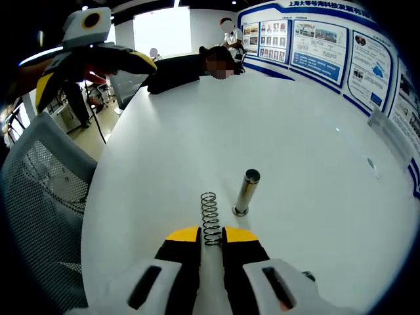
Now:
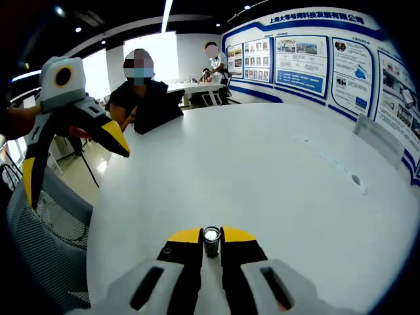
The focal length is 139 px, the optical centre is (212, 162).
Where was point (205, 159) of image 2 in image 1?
[224, 118]
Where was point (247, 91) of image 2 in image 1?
[261, 69]
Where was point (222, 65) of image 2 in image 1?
[239, 41]
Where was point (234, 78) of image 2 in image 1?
[249, 55]
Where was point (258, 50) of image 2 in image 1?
[275, 31]
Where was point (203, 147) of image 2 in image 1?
[221, 108]
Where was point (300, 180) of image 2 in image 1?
[321, 151]
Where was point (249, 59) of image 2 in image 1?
[265, 38]
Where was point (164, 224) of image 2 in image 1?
[177, 181]
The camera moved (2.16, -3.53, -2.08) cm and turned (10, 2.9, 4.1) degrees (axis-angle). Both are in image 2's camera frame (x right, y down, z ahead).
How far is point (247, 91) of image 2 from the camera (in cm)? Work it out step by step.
In image 1: (261, 69)
Lens distortion: too large to triangulate
Estimated depth ≈ 319.5 cm
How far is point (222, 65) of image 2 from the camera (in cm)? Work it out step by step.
In image 1: (239, 41)
Lens distortion: too large to triangulate
Estimated depth ≈ 200.2 cm
